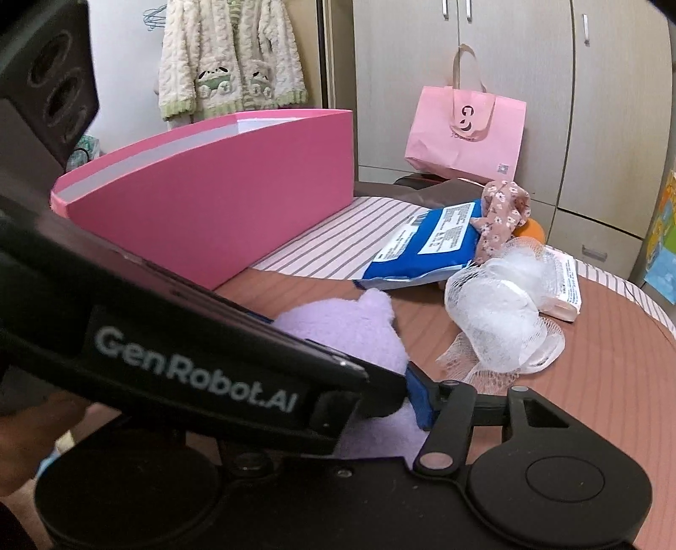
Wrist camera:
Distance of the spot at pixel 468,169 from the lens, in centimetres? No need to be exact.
Its depth is about 73 centimetres.
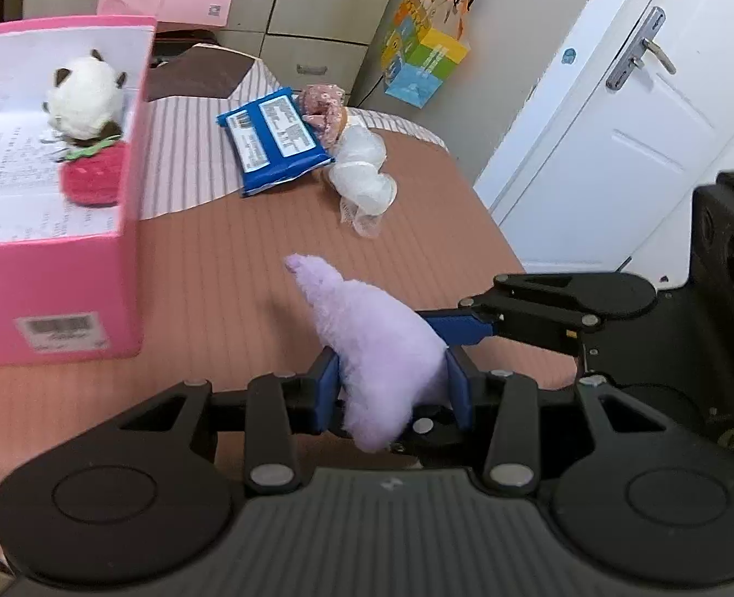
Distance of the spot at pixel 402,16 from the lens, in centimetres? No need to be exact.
Its depth is about 82 centimetres.
